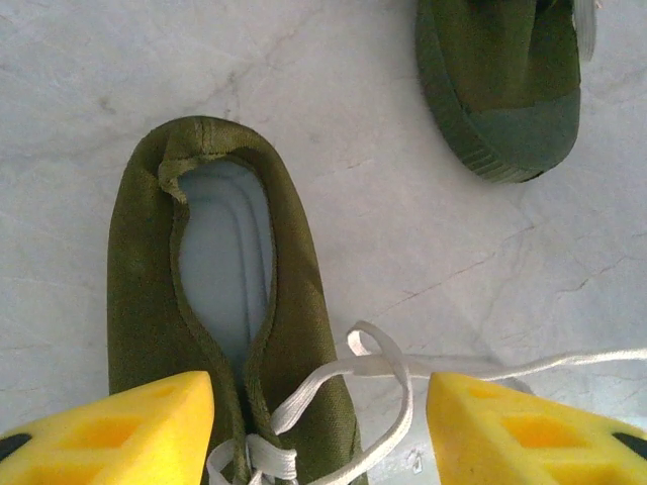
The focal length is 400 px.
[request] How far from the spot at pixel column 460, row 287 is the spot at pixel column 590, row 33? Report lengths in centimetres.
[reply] 16.9cm
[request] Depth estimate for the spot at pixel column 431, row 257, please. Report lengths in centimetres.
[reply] 23.0cm
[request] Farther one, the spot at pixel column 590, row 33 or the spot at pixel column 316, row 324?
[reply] the spot at pixel column 590, row 33
